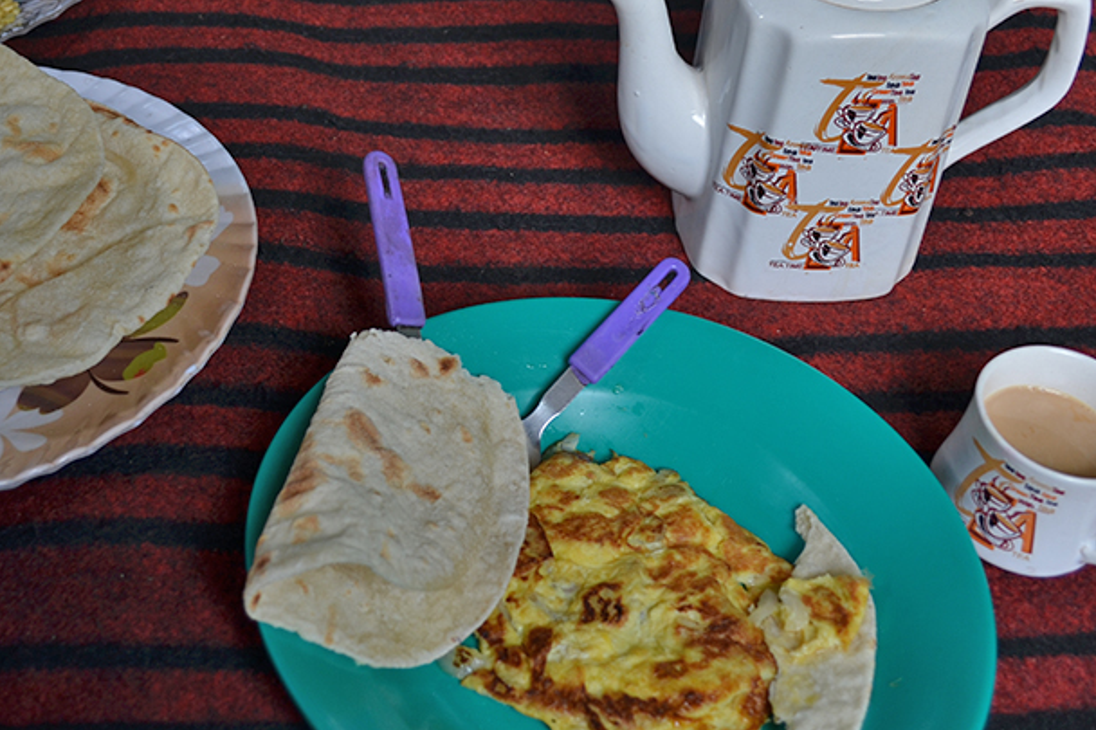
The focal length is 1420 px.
> What is the depth value of the white ceramic teapot? Roughly is fine.
505 millimeters
> So how far away from us is the white ceramic mug in this picture? Roughly is fine.
466 millimeters
> Judging from the image, how far is the purple handled spoon seen at <606, 346> from the white ceramic teapot seen at <822, 85>? Roughly is fine.
121 millimeters
